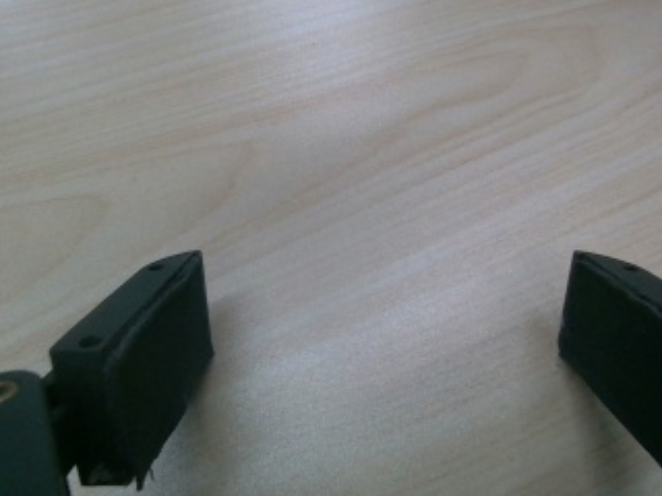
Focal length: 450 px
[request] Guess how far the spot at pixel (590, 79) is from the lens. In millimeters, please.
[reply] 148 mm
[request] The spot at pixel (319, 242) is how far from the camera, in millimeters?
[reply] 122 mm
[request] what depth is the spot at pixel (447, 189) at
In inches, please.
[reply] 5.0 in
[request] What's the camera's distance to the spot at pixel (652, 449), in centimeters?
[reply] 6.6 cm
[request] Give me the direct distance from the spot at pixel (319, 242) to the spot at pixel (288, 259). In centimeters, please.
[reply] 1.0 cm
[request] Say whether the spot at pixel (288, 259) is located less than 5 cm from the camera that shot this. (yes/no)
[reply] No
